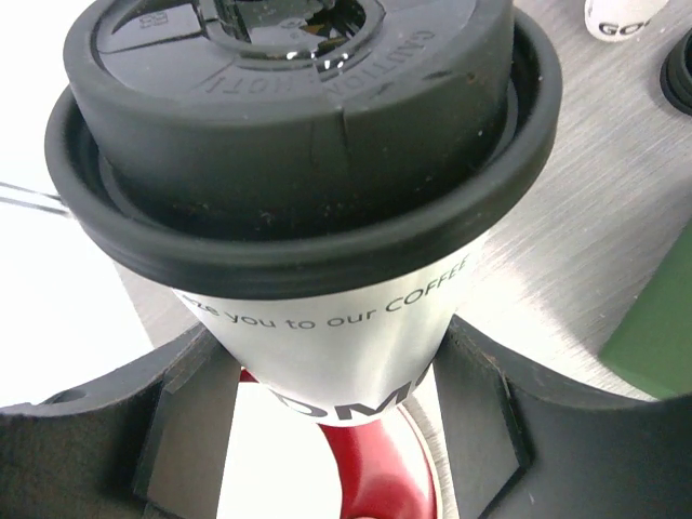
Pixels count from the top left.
depth reading for the cream-white paper coffee cup @ (324, 315):
6.8 centimetres
depth reading for the black sip lid @ (292, 119):
4.8 centimetres
depth reading for pixel (577, 367):
41.2 centimetres
depth reading for pixel (401, 373):
11.0 centimetres
